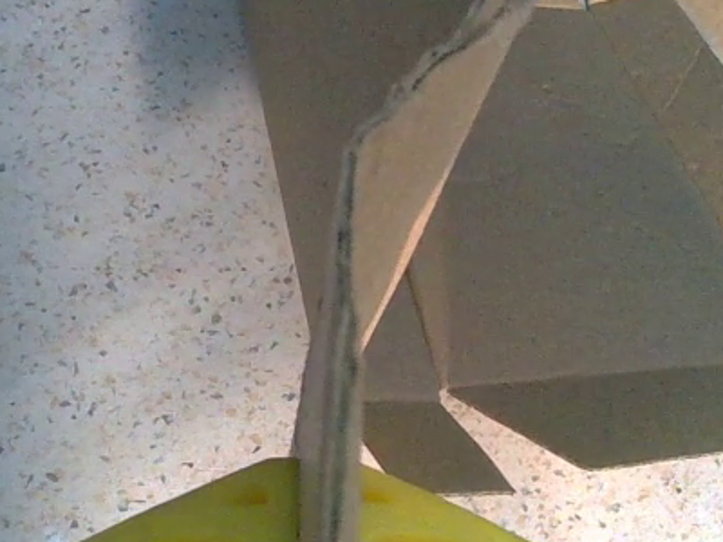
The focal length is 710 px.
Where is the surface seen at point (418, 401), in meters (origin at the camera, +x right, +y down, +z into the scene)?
(0.019, 0.045, 0.248)

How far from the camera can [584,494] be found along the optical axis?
24.9 cm

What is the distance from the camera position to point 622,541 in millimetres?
247

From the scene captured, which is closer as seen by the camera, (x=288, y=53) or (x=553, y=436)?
(x=288, y=53)

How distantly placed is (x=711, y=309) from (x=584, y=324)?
0.057 m

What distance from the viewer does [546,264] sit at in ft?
0.927

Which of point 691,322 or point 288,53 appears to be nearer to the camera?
point 288,53

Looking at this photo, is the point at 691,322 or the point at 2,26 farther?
the point at 691,322

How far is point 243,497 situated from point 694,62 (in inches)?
13.46

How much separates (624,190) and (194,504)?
0.885 feet

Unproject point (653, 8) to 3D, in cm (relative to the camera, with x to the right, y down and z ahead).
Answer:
(14.3, -13.0, 35.5)

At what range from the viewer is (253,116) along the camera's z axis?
10.55 inches

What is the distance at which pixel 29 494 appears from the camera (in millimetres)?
194

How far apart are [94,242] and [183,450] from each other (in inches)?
2.94

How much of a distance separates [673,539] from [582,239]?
11.2cm

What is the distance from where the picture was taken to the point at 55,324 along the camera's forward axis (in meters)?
0.214

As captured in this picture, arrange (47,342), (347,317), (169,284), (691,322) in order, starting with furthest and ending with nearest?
(691,322), (169,284), (47,342), (347,317)

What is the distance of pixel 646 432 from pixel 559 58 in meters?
0.169

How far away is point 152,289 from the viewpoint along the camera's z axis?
0.750 feet

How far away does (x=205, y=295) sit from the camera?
0.766 feet

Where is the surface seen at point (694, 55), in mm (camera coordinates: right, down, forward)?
(159, -104, 348)

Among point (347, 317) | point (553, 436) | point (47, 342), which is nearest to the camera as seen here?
point (347, 317)

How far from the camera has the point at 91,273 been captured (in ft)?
0.734
